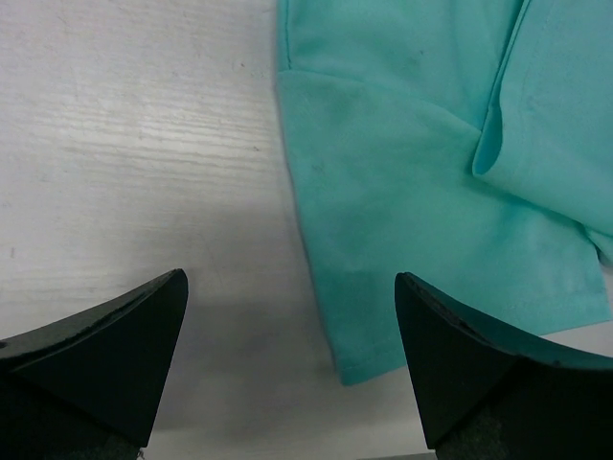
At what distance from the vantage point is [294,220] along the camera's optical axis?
16.9 centimetres

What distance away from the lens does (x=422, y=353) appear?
0.376ft

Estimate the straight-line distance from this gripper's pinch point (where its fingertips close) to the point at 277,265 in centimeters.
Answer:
2.2

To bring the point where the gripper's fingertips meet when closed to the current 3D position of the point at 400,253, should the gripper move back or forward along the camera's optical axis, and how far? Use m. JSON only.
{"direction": "forward", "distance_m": 0.027}

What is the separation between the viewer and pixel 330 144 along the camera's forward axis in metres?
0.164

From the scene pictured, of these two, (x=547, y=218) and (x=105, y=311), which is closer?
(x=105, y=311)

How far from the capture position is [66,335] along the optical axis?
8.1cm

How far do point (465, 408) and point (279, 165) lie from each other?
0.384ft

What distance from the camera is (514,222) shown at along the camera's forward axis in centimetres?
19.0

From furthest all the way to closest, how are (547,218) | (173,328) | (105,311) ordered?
(547,218), (173,328), (105,311)

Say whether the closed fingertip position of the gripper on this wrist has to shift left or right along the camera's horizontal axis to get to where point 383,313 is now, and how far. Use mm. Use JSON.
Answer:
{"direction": "right", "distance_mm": 43}

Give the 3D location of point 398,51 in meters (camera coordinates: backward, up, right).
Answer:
(-0.164, 0.080, 0.041)

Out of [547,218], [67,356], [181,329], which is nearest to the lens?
[67,356]

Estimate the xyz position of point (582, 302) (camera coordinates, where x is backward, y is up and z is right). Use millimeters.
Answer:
(-197, -36, 148)

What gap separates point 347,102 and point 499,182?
0.261 feet

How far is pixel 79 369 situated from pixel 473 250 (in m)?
0.171

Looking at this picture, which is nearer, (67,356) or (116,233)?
(67,356)

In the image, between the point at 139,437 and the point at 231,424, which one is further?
the point at 231,424

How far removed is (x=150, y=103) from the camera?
0.151 meters

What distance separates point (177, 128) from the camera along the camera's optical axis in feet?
0.506

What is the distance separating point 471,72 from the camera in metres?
0.172

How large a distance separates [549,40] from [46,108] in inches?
8.70

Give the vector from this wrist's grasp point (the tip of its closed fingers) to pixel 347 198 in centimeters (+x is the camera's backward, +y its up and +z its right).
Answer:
(-1.8, 3.3, 2.4)

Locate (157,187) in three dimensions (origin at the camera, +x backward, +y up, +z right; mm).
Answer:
(-155, 19, -61)

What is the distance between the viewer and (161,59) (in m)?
0.150

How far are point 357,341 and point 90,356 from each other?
0.123 metres

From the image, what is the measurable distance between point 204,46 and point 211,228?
75 mm
